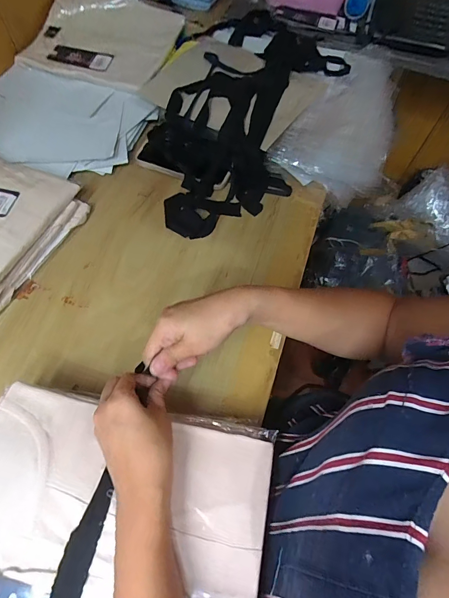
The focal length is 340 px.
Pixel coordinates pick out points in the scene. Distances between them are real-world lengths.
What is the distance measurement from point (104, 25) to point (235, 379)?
2.280ft

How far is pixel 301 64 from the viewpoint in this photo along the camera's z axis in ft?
1.916

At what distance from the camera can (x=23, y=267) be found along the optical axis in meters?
0.450

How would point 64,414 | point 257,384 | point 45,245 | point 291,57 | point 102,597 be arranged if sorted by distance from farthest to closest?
point 291,57 → point 45,245 → point 257,384 → point 64,414 → point 102,597

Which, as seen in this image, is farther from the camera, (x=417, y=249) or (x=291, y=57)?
(x=417, y=249)

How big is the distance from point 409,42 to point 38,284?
0.757 meters

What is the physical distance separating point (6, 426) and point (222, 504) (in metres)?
0.204

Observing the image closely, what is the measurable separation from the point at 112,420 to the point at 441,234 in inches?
35.99

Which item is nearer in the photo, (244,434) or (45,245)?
(244,434)

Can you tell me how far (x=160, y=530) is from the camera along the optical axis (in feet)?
0.785

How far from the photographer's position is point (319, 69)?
1.930ft

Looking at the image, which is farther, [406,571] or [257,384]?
[257,384]

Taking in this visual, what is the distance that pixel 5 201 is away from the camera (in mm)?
457

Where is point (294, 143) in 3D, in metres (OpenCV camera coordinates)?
(0.108, -0.238, 0.516)

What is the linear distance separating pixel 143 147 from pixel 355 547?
57.6 cm

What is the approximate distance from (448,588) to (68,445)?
28.4 centimetres

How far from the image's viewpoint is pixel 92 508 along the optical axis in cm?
27.6

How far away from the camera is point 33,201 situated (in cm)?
46.2

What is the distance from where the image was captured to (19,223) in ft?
1.465

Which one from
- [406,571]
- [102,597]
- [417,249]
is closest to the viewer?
[406,571]

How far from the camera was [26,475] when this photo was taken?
0.286 meters

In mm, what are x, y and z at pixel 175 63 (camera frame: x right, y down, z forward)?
(-87, -423, 604)

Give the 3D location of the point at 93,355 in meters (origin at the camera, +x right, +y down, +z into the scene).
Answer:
(-0.163, 0.071, 0.425)
